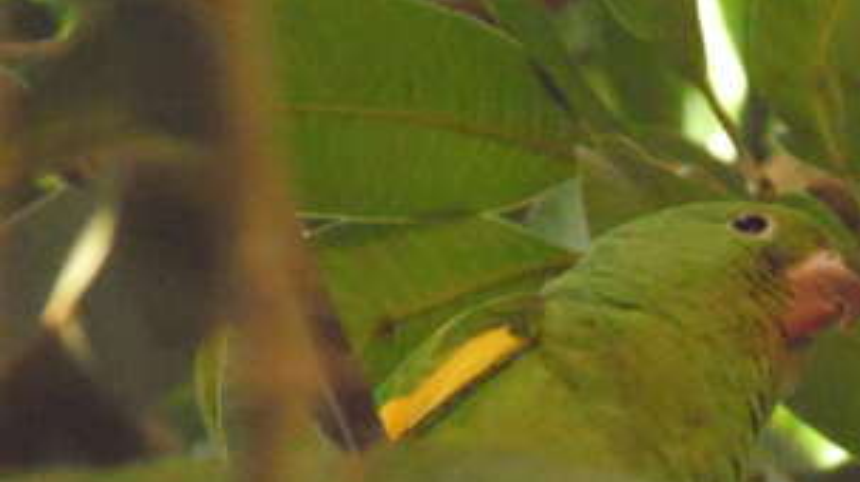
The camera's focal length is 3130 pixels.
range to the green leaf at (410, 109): 54.7 cm.
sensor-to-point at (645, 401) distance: 56.4 cm.
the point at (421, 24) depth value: 53.9 cm.
